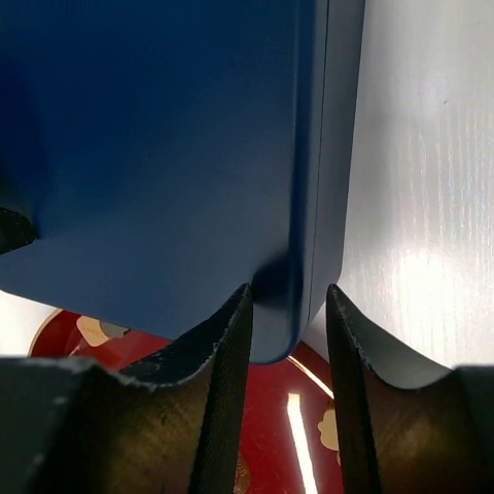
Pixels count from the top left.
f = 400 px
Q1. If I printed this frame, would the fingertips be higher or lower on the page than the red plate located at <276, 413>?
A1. higher

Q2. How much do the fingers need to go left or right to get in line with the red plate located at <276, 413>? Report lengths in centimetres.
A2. left: 1.0

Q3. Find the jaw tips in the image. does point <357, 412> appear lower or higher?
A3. lower

